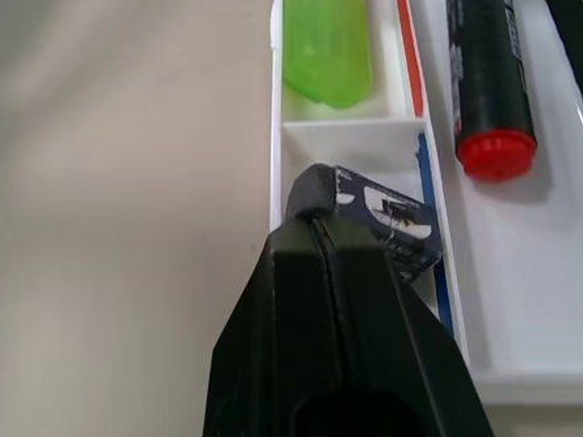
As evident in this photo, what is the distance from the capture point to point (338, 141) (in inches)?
4.95

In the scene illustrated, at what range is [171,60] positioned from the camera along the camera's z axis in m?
0.161

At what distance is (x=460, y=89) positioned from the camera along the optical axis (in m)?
0.126

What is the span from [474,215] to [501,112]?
2.5 centimetres

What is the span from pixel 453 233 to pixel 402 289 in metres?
0.058

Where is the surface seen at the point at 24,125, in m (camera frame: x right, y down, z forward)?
(-0.084, -0.029, 0.155)

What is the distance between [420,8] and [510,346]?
0.098m

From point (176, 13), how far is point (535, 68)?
0.374ft

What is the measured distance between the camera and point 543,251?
0.120 metres

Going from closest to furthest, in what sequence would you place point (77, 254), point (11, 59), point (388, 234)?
1. point (388, 234)
2. point (77, 254)
3. point (11, 59)

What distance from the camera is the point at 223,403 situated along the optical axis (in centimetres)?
6.2

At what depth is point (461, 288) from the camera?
11.8 cm

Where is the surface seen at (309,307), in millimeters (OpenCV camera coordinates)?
(2, 11, 66)

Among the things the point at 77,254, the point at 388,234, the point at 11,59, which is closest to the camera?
the point at 388,234

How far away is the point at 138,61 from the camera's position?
162 mm

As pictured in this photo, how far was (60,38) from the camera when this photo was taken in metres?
0.171

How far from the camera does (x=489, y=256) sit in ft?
0.396

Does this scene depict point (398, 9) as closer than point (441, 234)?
No

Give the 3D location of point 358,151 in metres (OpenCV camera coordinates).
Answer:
(0.016, -0.017, 0.127)

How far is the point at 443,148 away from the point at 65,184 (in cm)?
10.4

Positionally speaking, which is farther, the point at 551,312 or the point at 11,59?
the point at 11,59

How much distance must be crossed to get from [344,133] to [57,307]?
0.273 ft

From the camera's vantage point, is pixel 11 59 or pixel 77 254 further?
pixel 11 59
